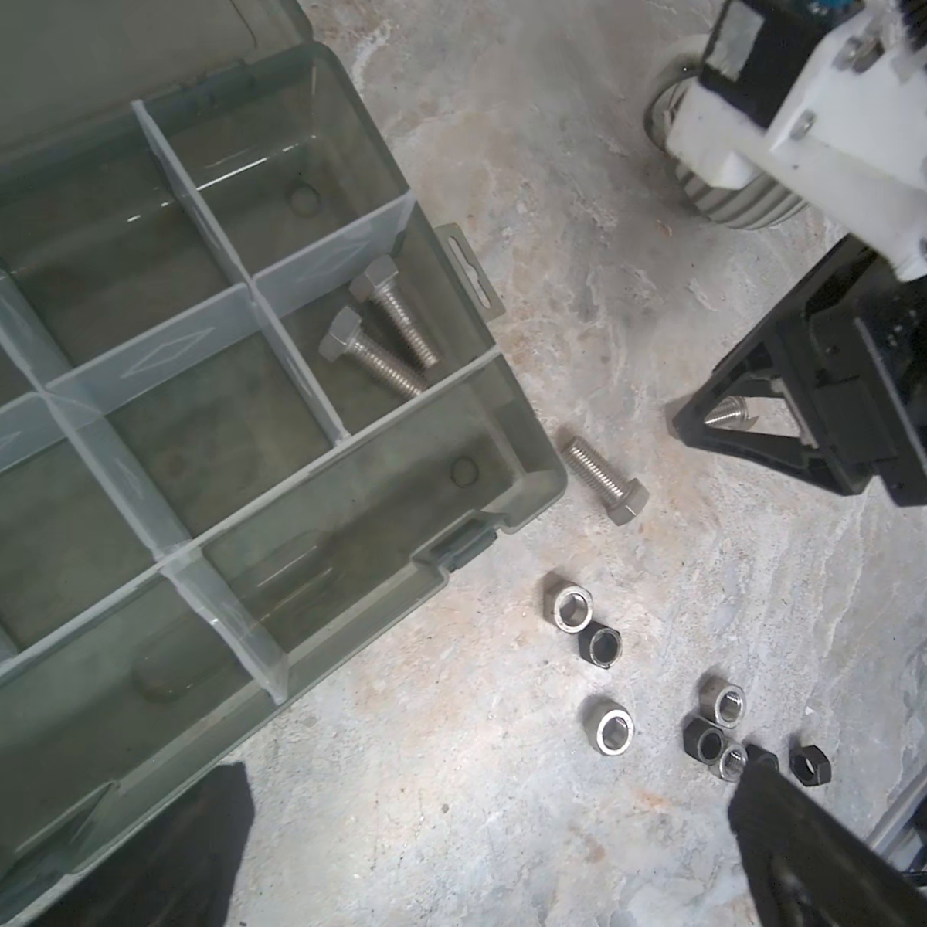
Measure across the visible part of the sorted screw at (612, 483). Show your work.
True span ≈ 5.2 cm
Edge pixels: (576, 436), (636, 514)
Span in pixels = √((636 − 576)² + (514 − 436)²) = 98 px
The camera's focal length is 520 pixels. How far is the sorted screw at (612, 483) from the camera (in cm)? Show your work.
Distance = focal length × true span / span in pixels = 520 × 5.2 / 98 = 27.6 cm
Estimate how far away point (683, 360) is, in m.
0.319
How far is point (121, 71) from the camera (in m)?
0.221
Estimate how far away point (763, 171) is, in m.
0.165
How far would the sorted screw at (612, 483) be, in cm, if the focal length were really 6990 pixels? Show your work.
Distance = focal length × true span / span in pixels = 6990 × 5.2 / 98 = 370.9 cm
